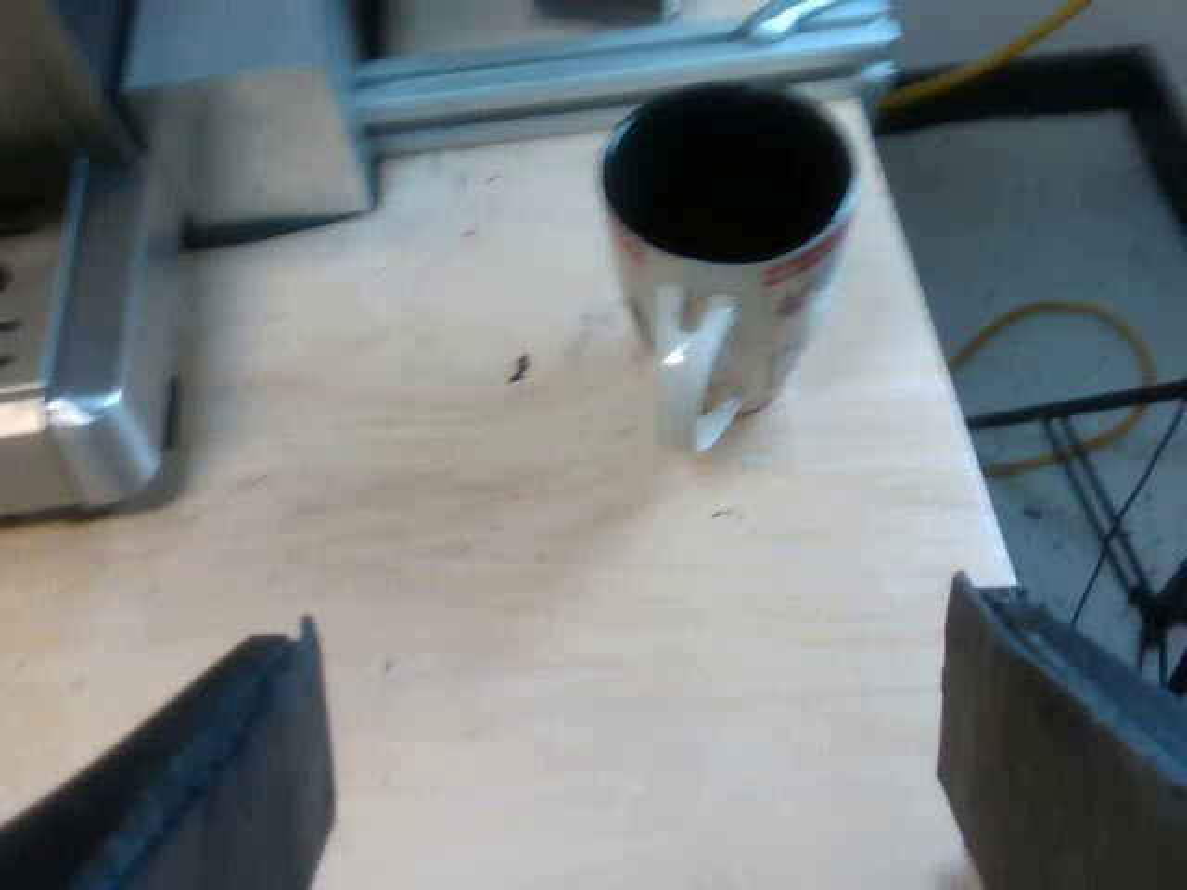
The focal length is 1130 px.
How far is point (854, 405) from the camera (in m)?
0.436
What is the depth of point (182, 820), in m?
0.076
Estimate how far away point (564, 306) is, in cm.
47.6
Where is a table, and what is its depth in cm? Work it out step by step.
Pixel: (538, 575)
Edge pixels: (182, 495), (985, 495)
Apparent size = 985 − 182 = 803 px
True size ≈ 30.0 cm
Distance = focal length × true size ÷ apparent size = 1130 × 30.0 ÷ 803 = 42.2 cm
